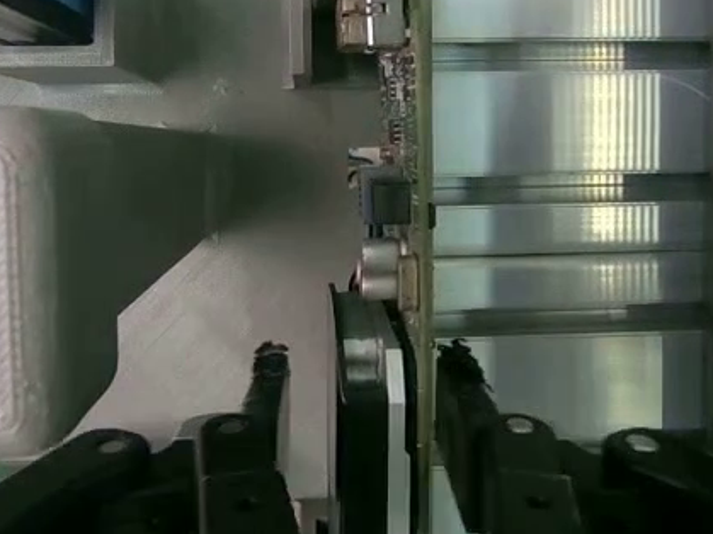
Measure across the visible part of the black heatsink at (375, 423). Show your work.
True size ~ 1.2 cm
Endpoints: (335, 423), (406, 423)
Size in pixels = 406 - 335 = 71 px
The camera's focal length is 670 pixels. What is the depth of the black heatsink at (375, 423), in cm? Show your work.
Distance = focal length * true size / size in pixels = 670 * 1.2 / 71 = 11.3 cm
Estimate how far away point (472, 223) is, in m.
0.201
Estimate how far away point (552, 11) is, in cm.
19.8
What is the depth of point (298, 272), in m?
0.194
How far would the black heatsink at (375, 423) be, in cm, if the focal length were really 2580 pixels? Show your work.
Distance = focal length * true size / size in pixels = 2580 * 1.2 / 71 = 43.6 cm
